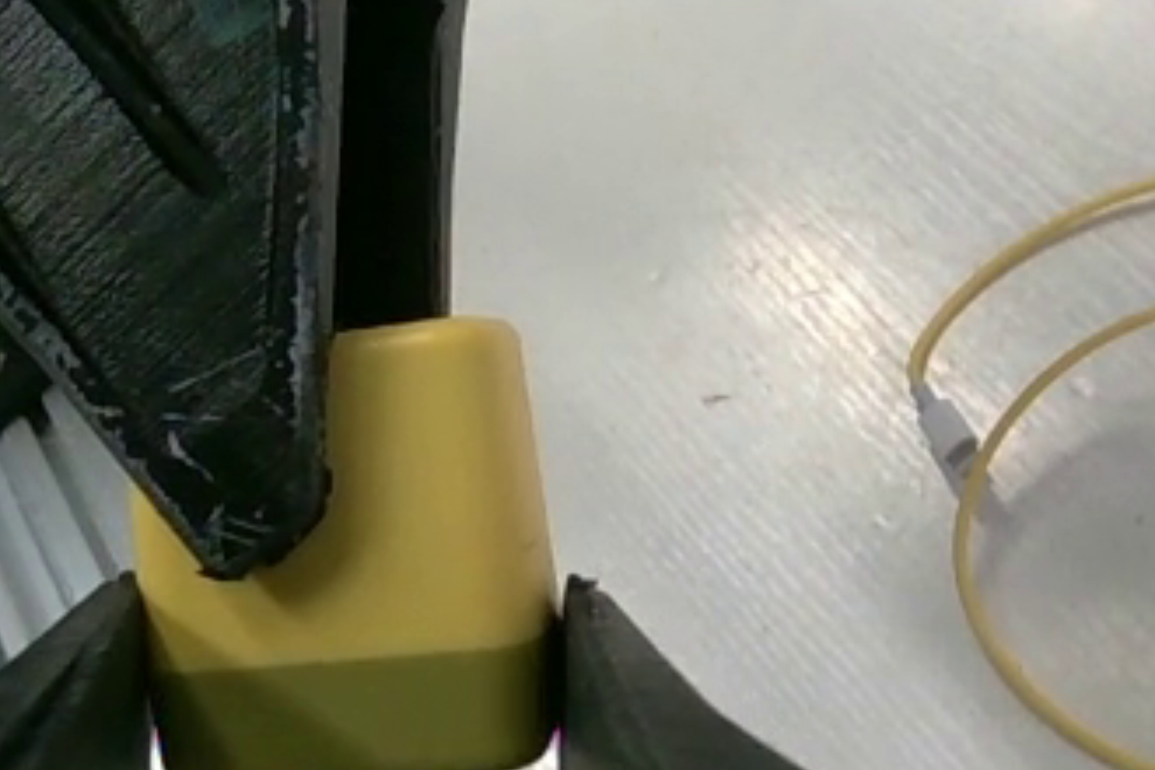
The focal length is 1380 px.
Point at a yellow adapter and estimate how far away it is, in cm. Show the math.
Position in the image: (383, 656)
Endpoints: (142, 585), (548, 535)
Span in pixels = √((548 − 142)² + (585 − 535)²) = 409 px
Actual span ≈ 4.0 cm
Depth = focal length × actual span / span in pixels = 1380 × 4.0 / 409 = 13.5 cm
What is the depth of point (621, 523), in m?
0.347
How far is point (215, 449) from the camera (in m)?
0.125
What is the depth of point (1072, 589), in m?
0.292
